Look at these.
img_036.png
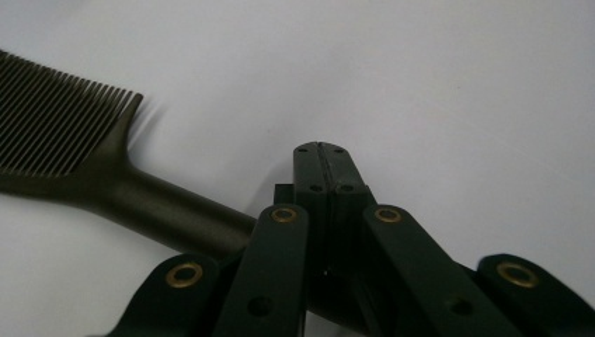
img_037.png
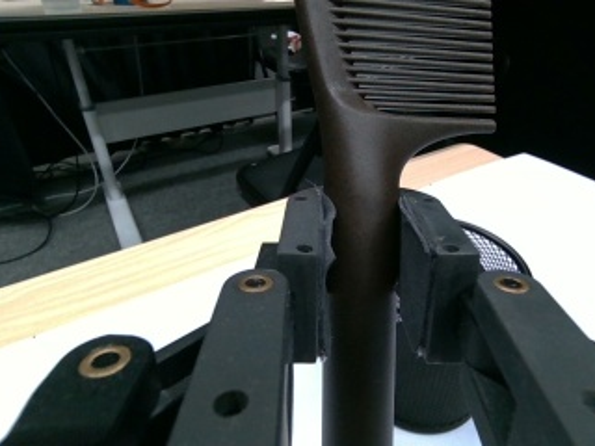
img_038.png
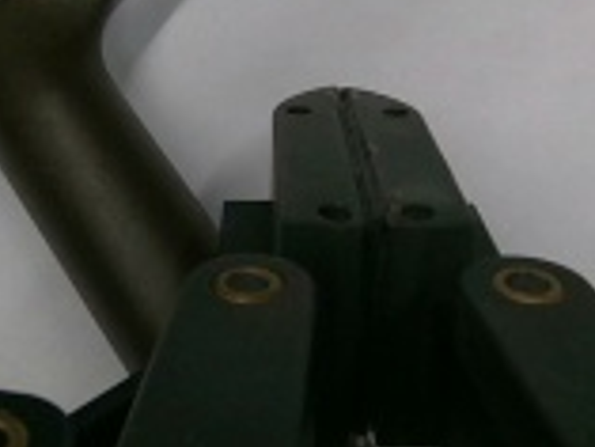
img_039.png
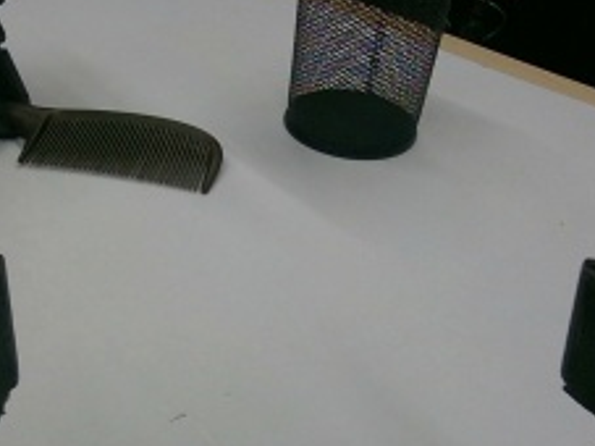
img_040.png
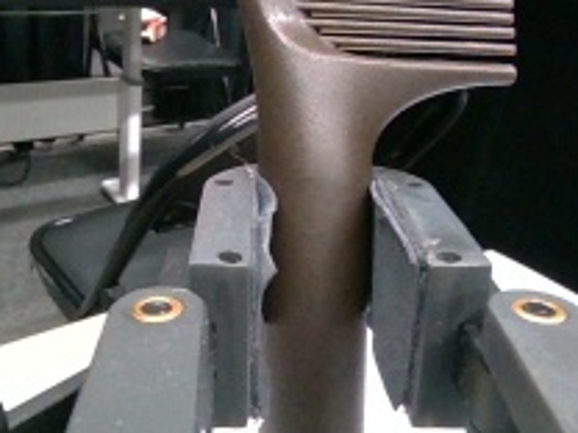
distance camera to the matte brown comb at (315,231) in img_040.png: 10.2 centimetres
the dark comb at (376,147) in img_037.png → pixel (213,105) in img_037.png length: 168.8 centimetres
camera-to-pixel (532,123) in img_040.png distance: 102.7 centimetres
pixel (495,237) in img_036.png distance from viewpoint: 10.9 centimetres
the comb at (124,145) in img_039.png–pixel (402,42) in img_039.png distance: 15.8 centimetres
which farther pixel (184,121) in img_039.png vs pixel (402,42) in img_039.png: pixel (184,121) in img_039.png
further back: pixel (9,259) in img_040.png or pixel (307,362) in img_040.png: pixel (9,259) in img_040.png
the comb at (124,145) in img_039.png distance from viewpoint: 31.4 centimetres
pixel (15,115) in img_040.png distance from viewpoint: 154.3 centimetres
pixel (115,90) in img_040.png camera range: 168.5 centimetres
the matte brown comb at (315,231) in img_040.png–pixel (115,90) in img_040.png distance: 169.6 centimetres
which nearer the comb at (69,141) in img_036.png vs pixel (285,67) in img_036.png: the comb at (69,141) in img_036.png
